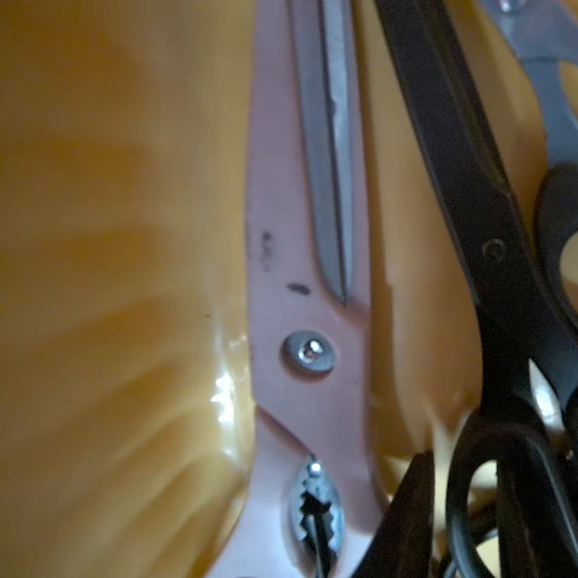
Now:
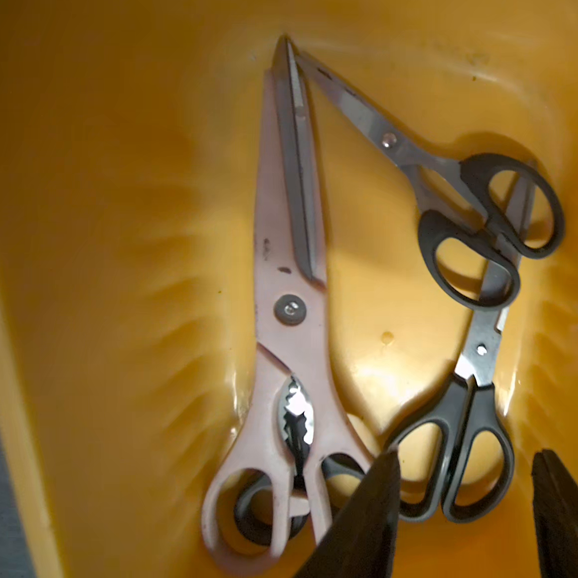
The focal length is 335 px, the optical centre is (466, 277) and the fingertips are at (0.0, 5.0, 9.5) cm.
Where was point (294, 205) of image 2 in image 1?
[317, 169]
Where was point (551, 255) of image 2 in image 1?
out of view
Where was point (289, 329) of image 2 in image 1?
[307, 386]
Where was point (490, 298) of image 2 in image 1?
out of view
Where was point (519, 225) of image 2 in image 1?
out of view
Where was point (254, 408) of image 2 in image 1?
[254, 501]
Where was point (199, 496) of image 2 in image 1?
out of view
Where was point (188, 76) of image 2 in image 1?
out of view
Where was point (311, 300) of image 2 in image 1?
[342, 341]
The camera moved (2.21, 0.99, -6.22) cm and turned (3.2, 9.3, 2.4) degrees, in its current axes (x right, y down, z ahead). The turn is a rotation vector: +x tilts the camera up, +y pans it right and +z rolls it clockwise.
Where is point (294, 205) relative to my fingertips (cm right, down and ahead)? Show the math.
Match in image 1: (317, 169)
Lens distortion: small
Corrected for the turn = (317, 169) rotated by (-3.2, -9.3, -2.4) degrees = (245, 188)
Disparity in x = 245 - 294 = -49 px
Pixels from centre = 245 - 466 = -221 px
Depth = (focal length · move right - pixels from centre · move ahead) / disparity = (335 · 2.21 - (-221) · (-6.22)) / (-49) = (740.35 - 1374.62) / (-49) = -634.27 / (-49) = 12.9 cm
Right of the camera ≈ -6.6 cm
Down from the camera ≈ -2.6 cm
Offset = (right, down, depth) - fingertips = (-6.6, -2.6, 12.9) - (0.0, 5.0, 9.5) = (-6.6, -7.6, 3.4) cm
Is that point where the fingertips would close? no
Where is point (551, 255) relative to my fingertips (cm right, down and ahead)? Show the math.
Match in image 1: out of view, so can't triangulate
Estimated depth ≈ 15.0 cm
Right of the camera = (x - centre x) · depth / focal length = (551 - 466) · 15.0 / 335 = 3.8 cm
Down from the camera = (y - centre y) · depth / focal length = (255 - 277) · 15.0 / 335 = -1.0 cm
Offset = (right, down, depth) - fingertips = (3.8, -1.0, 15.0) - (0.0, 5.0, 9.5) = (3.8, -6.0, 5.5) cm
Is that point where the fingertips would close? no
